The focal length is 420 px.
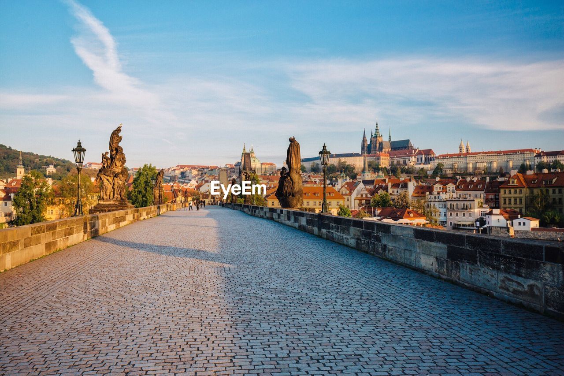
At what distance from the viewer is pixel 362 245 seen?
33.7ft

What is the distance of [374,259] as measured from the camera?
8.97 meters

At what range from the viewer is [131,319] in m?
4.72

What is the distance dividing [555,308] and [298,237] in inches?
382

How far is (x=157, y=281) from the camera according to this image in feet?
22.6

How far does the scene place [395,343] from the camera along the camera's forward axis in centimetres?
400

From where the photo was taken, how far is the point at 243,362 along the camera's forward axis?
11.5ft

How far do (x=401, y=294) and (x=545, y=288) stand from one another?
1791 mm

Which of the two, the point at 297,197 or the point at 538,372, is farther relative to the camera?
the point at 297,197

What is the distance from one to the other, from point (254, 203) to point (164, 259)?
1564 inches

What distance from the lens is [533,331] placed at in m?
4.25

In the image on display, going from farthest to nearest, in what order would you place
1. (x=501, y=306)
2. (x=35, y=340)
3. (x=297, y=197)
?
(x=297, y=197), (x=501, y=306), (x=35, y=340)

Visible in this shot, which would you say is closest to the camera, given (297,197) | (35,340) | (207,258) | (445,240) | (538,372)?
(538,372)

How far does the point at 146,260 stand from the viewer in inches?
360

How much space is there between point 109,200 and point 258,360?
1933cm

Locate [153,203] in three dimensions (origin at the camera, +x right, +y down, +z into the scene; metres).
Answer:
(-13.03, 1.62, 43.12)

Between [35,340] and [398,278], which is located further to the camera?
[398,278]

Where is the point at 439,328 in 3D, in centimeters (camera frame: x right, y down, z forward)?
(166, 147, 446)

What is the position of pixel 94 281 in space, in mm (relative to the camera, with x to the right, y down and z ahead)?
(-3054, 1518, 6883)

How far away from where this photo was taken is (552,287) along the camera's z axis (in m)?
4.60

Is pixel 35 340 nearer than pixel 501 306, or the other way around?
pixel 35 340

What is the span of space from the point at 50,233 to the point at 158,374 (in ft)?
26.6

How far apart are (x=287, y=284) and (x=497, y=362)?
11.6 ft
